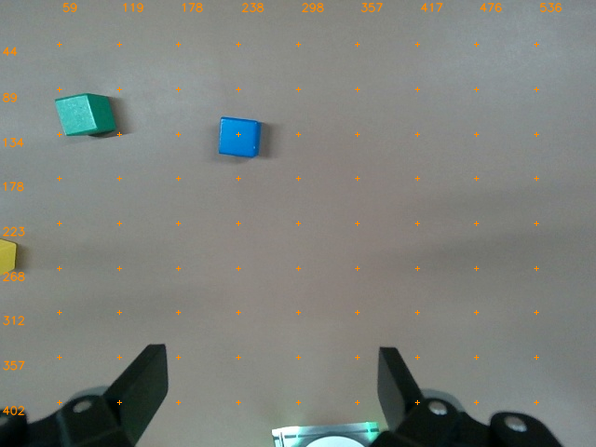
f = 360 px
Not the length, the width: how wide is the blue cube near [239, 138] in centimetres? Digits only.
5.5
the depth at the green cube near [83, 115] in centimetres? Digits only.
48.5
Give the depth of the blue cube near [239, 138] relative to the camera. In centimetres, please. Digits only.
48.8
